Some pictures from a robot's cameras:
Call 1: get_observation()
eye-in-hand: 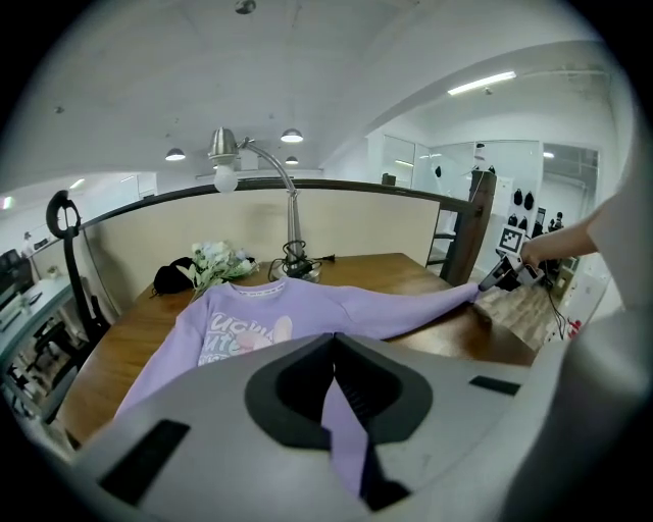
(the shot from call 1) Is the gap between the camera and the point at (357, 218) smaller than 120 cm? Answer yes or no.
yes
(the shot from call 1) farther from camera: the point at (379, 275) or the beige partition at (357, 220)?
the beige partition at (357, 220)
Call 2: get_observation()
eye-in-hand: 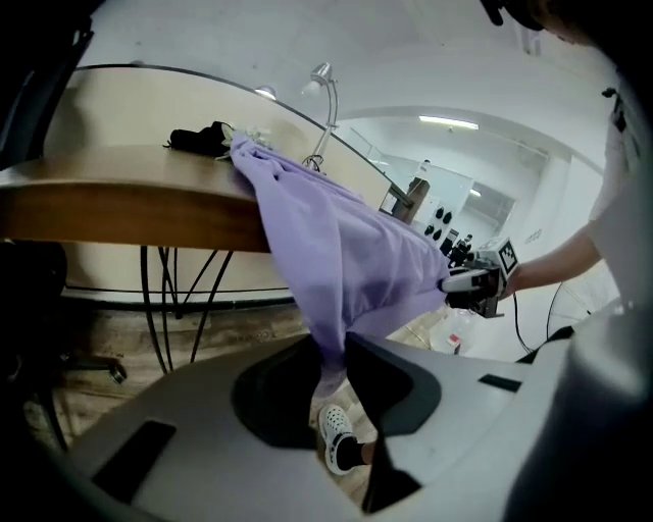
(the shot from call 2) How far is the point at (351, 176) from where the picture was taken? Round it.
roughly 77 cm
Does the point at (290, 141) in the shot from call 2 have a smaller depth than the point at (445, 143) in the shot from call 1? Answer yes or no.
yes
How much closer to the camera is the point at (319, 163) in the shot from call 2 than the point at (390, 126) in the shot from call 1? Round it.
195 cm
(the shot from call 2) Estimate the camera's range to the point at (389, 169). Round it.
roughly 360 cm
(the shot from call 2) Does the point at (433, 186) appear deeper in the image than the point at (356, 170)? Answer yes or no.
yes
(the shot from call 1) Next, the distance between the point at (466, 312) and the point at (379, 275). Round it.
roughly 27 cm
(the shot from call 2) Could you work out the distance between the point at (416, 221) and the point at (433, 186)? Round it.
roughly 89 cm
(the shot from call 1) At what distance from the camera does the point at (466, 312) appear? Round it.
roughly 30 cm
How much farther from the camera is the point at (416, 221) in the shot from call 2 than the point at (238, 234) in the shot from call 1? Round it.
263 cm
